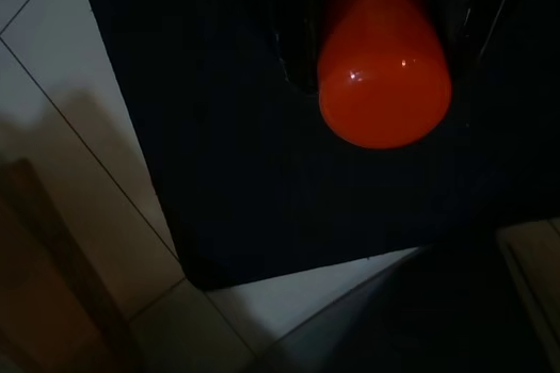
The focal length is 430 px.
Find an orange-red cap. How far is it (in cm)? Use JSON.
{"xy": [382, 69], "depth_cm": 6.9}
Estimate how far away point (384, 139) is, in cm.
8.3
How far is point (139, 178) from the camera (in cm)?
76.8
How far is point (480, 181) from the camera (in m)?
0.630
